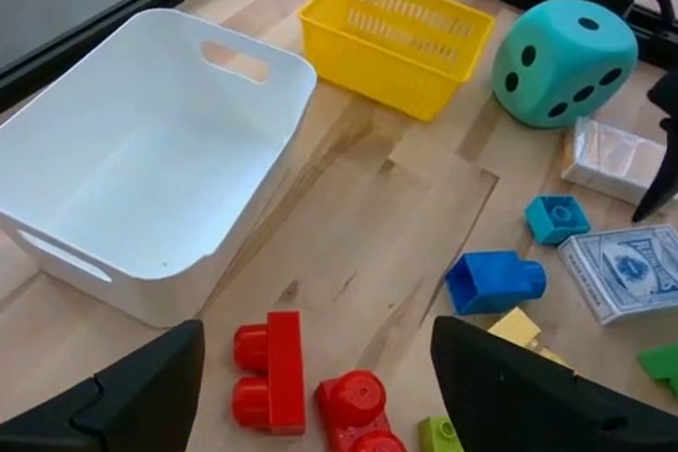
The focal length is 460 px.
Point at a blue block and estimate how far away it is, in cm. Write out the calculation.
Pixel: (493, 280)
Opposite edges: (448, 285), (546, 278)
Span in pixels = sqrt((546 - 448)^2 + (285 - 278)^2) = 98 px
Physical span ≈ 6.2 cm
Distance from the camera = focal length * physical span / span in pixels = 460 * 6.2 / 98 = 29.1 cm
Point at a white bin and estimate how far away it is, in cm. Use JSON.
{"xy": [122, 177], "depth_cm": 33.9}
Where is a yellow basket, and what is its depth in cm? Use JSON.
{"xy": [431, 47], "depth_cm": 44.8}
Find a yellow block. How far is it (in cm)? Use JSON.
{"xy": [515, 327], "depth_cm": 27.4}
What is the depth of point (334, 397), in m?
0.242
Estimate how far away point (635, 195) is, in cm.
37.5
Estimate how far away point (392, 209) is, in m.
0.353
